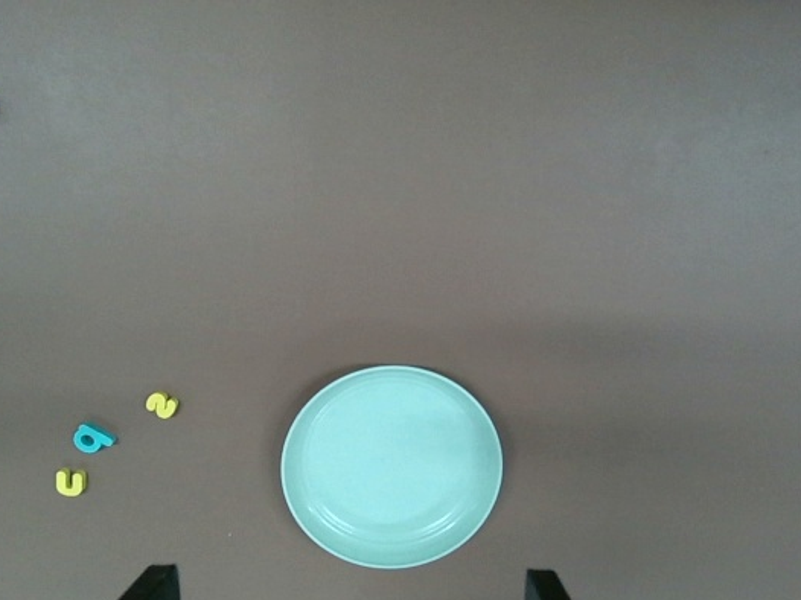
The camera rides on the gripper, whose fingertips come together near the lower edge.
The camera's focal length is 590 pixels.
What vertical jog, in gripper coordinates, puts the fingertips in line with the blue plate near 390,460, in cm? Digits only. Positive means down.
7.0
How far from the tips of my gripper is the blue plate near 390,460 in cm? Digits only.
38.3
